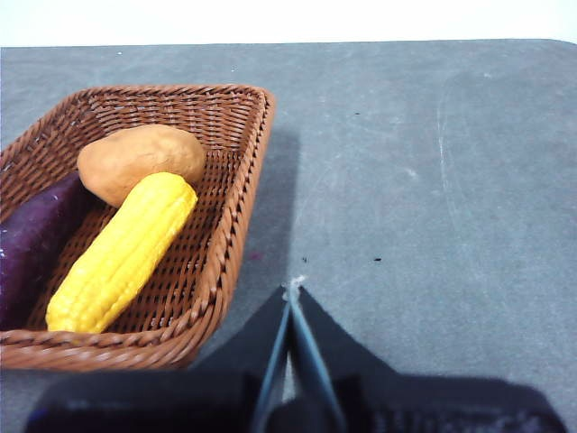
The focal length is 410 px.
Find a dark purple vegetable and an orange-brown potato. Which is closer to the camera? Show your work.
Dark purple vegetable: pixel (32, 244), depth ~ 24.2 cm
Orange-brown potato: pixel (140, 162), depth ~ 28.6 cm
Compare the depths: 24.2 < 28.6
Answer: dark purple vegetable
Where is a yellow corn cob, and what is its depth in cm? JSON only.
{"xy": [126, 248], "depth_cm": 23.4}
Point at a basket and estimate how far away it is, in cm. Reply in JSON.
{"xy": [230, 225], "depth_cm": 22.8}
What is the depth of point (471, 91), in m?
0.515
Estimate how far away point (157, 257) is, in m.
0.246
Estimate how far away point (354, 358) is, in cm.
8.4
